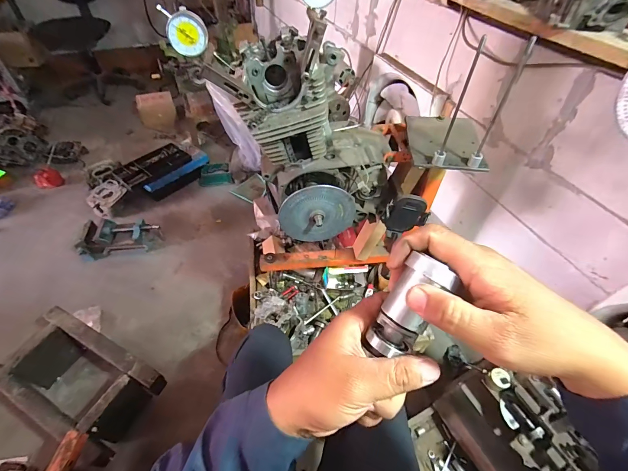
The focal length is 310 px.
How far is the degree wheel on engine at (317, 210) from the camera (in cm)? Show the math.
Edges: (277, 214), (356, 214)
Physical span ≈ 15.7 cm
Span in pixels = 356 − 277 = 79 px
Distance = focal length × physical span / span in pixels = 310 × 15.7 / 79 = 61.6 cm
